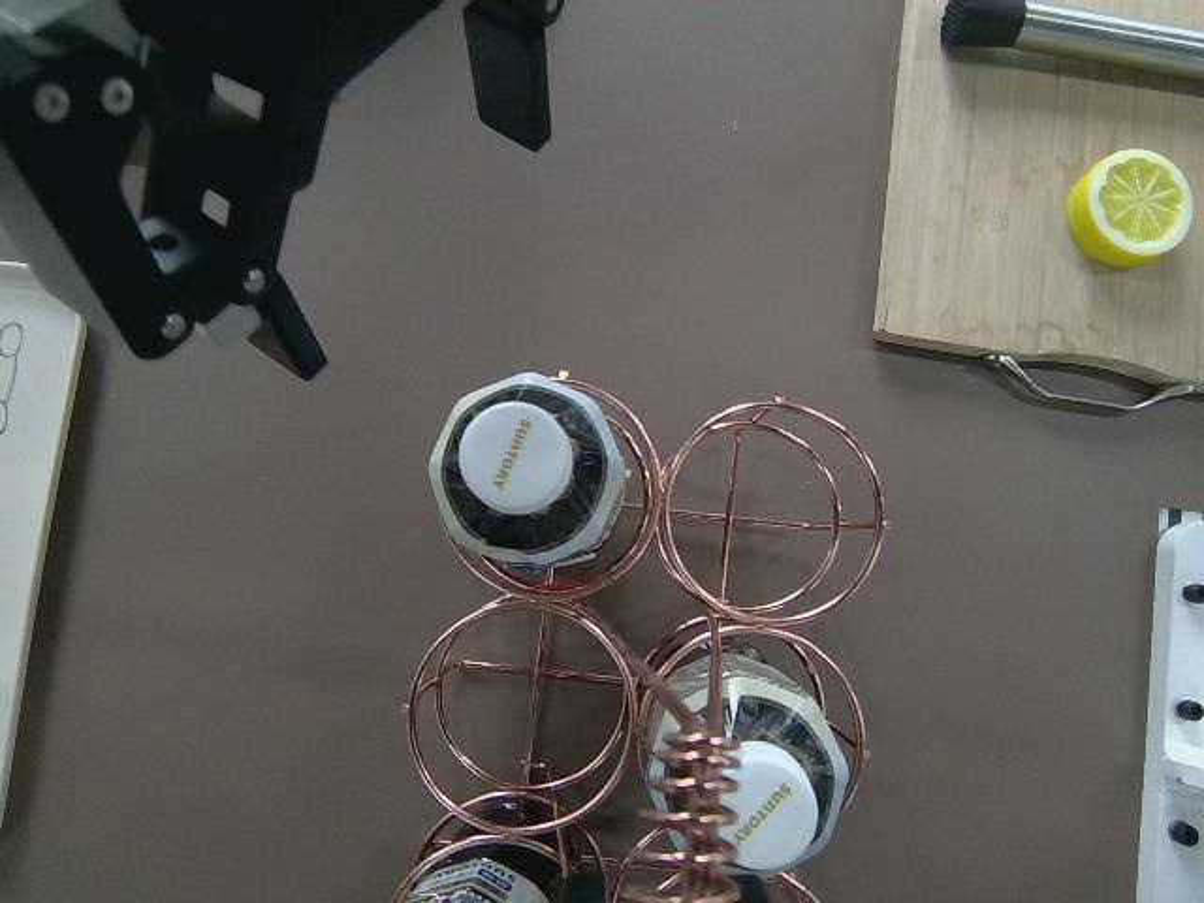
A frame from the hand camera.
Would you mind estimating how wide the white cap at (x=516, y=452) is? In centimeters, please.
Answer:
Just about 3.4 cm.
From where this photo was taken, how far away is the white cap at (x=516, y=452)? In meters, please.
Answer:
About 0.262 m from the camera.
